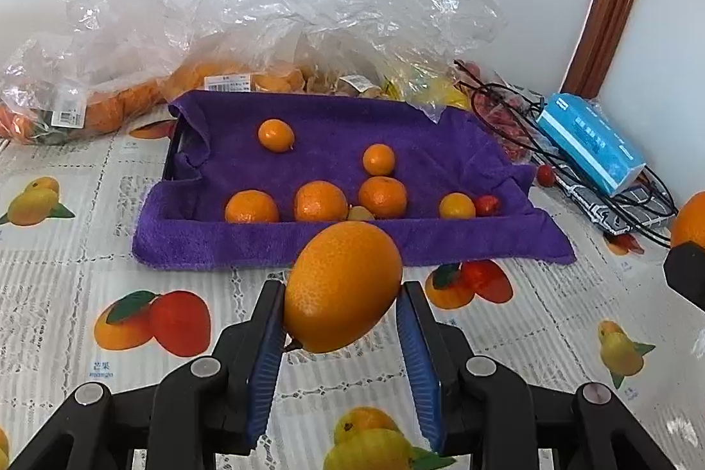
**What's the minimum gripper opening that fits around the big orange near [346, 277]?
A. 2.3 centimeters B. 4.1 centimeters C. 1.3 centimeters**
B

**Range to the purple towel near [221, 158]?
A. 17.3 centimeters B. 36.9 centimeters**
B

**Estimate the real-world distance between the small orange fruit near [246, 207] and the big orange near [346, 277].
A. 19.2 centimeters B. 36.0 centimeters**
A

